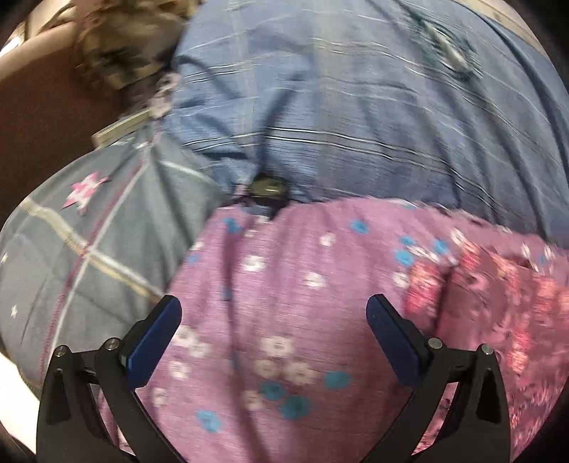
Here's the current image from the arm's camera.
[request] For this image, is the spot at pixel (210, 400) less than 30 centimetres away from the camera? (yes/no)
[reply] Yes.
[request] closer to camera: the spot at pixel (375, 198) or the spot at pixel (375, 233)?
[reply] The closer one is the spot at pixel (375, 233).
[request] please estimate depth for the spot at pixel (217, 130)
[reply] Depth: 34.0 centimetres.
